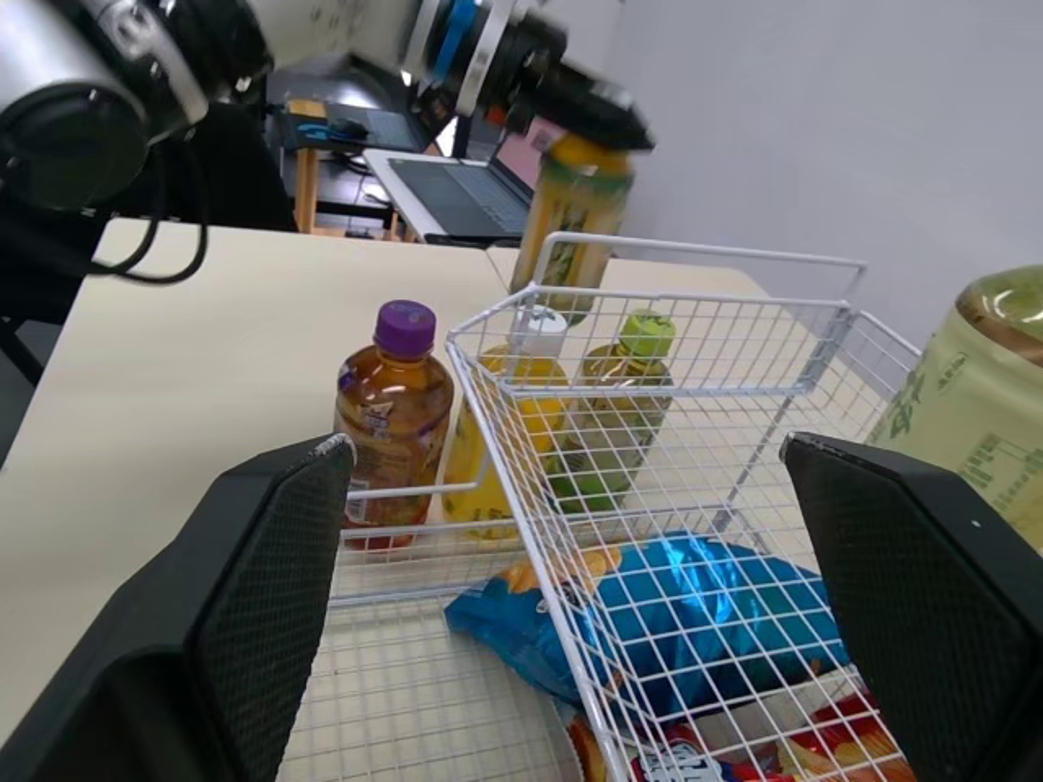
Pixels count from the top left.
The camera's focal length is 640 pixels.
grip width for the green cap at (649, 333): 2.8 centimetres
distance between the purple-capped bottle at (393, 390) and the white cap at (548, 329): 8.3 centimetres
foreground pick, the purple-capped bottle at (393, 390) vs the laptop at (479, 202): the purple-capped bottle
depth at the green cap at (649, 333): 35.4 centimetres
